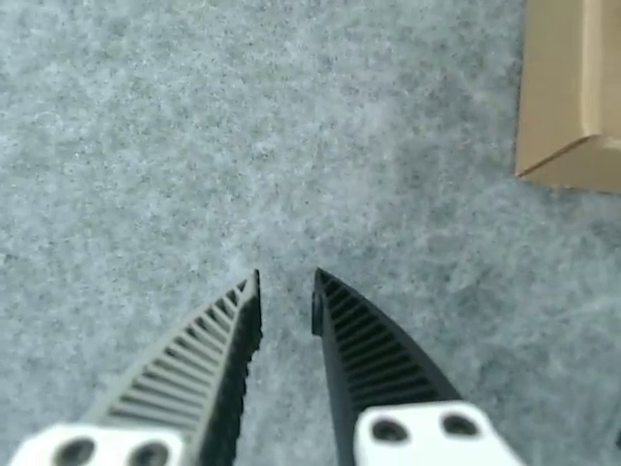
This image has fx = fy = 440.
Q: camera to the surface at (601, 347) distance pls
Measure in centimetres. No need to be exact. Digits only.
A: 16
Q: camera to the surface at (536, 322) distance pls
Measure in centimetres. No need to be exact. Digits only.
A: 16
Q: camera to the surface at (187, 256) distance pls
Measure in centimetres. No need to be exact. Digits only.
A: 16
Q: camera to the surface at (408, 422) distance pls
Measure in centimetres. No need to be exact. Digits only.
A: 7
Q: camera to the surface at (595, 226) distance pls
Measure in centimetres. No need to be exact. Digits only.
A: 16
Q: camera to the surface at (470, 319) distance pls
Measure in centimetres. No need to be exact. Digits only.
A: 16
Q: Range to the surface at (148, 244)? Measure in centimetres. No need to be exact. Digits only.
A: 16
